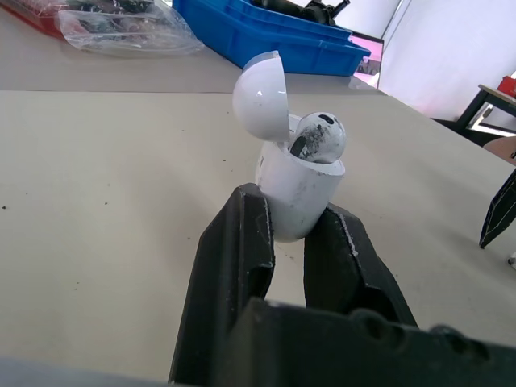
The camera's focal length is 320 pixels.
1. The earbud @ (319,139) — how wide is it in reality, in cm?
My estimate is 1.2 centimetres.
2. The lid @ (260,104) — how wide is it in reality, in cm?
My estimate is 1.3 centimetres.
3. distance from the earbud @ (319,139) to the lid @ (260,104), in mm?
About 16 millimetres.
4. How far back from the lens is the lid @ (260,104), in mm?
The camera is 74 millimetres from the lid @ (260,104).
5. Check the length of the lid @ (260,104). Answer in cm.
Maybe 2.1 centimetres.
